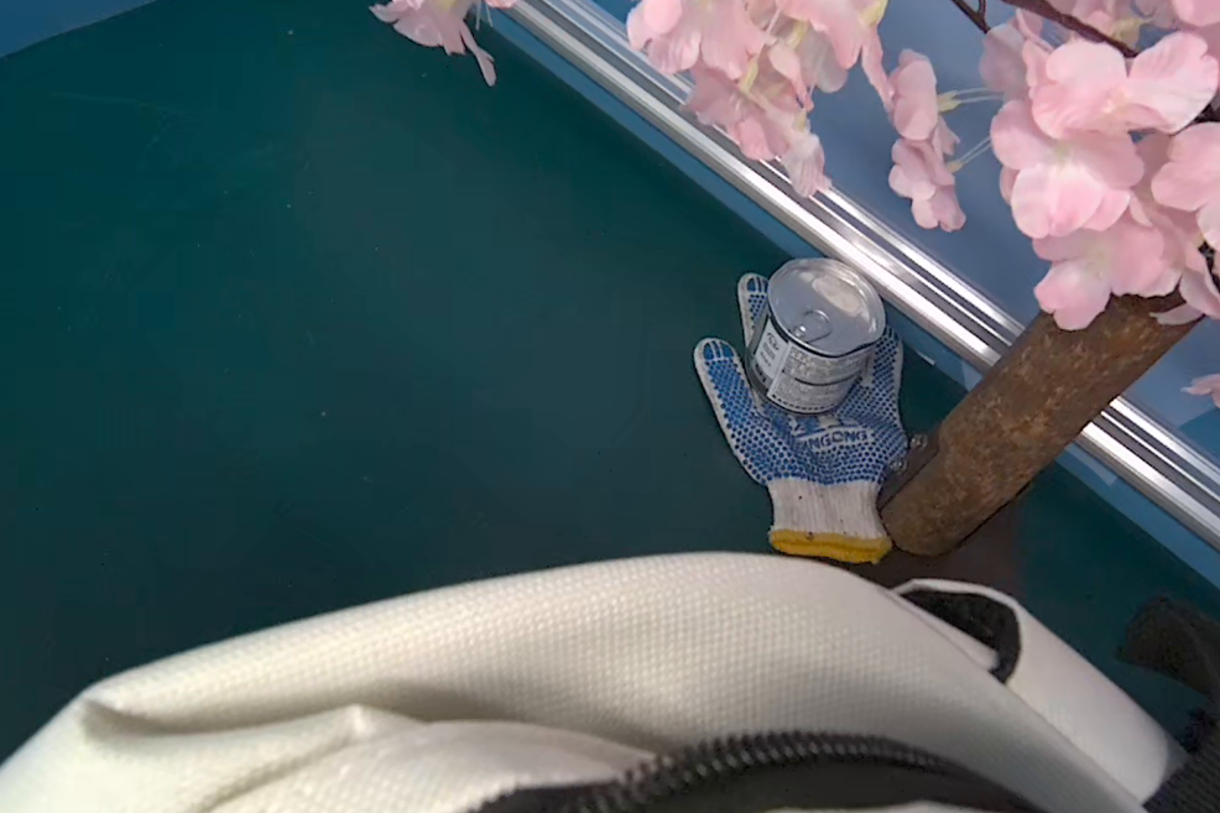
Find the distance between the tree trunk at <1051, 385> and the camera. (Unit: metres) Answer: 0.390 metres.
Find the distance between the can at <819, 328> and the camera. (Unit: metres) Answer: 0.539 metres.
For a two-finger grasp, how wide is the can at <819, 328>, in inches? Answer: 3.0 inches.
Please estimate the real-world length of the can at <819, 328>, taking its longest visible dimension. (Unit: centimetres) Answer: 10.8 centimetres.
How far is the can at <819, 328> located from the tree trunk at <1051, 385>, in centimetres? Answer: 17.5 centimetres.
